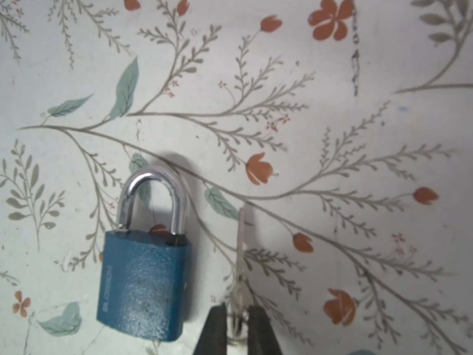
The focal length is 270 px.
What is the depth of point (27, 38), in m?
0.149
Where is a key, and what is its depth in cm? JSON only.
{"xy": [241, 237], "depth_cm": 11.1}
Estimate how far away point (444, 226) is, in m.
0.092
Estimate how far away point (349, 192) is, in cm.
10.0
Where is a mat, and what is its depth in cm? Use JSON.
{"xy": [443, 56], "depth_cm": 9.4}
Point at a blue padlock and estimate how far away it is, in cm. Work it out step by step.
Pixel: (146, 284)
Edges: (103, 248), (192, 257)
Apparent span = √((192 − 103)² + (257 − 248)²) = 89 px
Actual span ≈ 3.7 cm
Depth = focal length × actual span ÷ apparent span = 270 × 3.7 ÷ 89 = 11.2 cm
